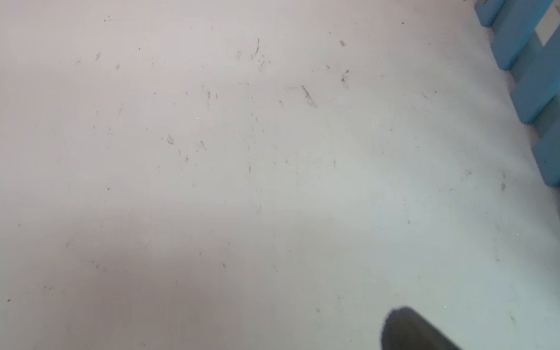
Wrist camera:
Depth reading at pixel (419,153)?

0.236 meters.

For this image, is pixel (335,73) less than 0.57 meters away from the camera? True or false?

True.

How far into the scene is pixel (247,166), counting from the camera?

0.216 meters.

